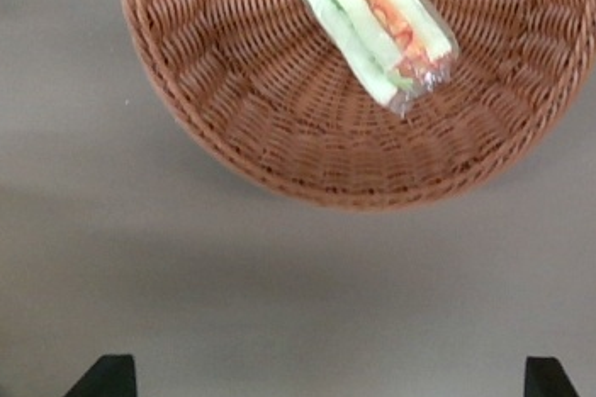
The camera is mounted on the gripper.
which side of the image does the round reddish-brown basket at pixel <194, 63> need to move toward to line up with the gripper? Right.
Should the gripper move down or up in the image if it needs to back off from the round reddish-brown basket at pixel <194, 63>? Down.
